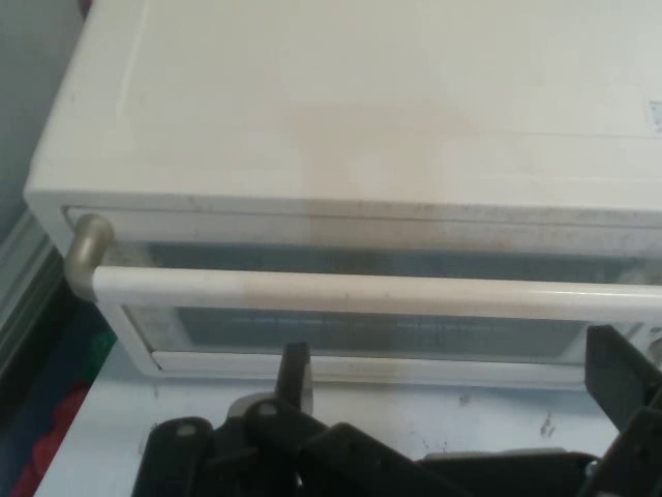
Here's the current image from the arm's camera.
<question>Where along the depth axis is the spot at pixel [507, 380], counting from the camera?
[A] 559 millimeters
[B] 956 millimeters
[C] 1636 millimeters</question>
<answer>A</answer>
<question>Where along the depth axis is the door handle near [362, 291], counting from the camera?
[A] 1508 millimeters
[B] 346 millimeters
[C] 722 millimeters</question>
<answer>B</answer>
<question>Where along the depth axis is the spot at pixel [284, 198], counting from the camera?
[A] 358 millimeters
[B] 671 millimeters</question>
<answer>A</answer>
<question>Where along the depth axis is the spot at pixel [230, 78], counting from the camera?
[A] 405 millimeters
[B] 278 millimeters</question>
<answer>A</answer>
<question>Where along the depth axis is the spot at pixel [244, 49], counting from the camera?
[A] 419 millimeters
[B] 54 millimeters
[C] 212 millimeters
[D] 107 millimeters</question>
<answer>A</answer>
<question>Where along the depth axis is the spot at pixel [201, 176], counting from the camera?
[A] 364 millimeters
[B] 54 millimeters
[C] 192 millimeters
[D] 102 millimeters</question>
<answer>A</answer>
